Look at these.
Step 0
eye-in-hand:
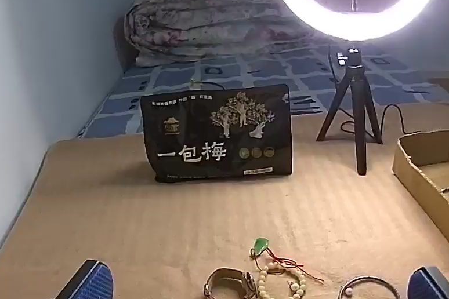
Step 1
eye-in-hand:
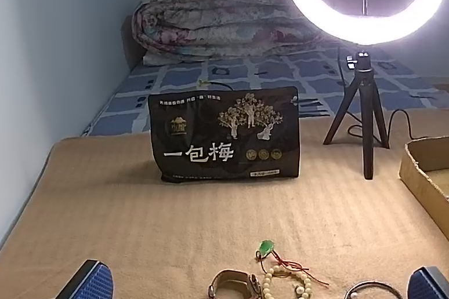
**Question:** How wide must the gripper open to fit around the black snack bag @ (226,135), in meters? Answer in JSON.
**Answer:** {"estimate_m": 0.141}

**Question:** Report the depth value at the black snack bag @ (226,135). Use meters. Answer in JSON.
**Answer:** {"estimate_m": 0.553}

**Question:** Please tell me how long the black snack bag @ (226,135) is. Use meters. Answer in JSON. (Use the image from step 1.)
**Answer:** {"estimate_m": 0.234}

